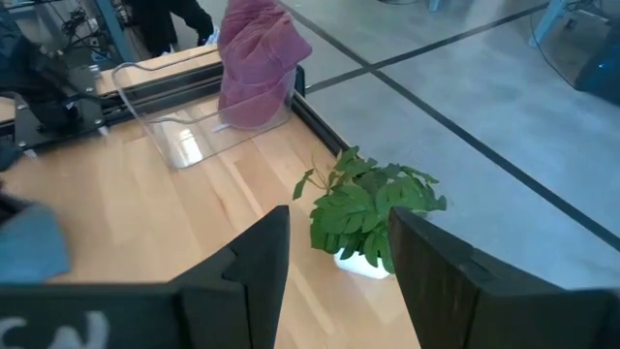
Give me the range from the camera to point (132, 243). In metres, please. 0.409 metres.
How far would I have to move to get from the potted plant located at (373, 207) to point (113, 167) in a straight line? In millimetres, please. 421 millimetres.
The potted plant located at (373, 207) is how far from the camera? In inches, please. 11.6 inches.
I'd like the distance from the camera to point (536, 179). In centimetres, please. 161.3 centimetres.
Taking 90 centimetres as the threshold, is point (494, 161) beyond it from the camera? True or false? True.
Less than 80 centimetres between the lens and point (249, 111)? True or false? True.
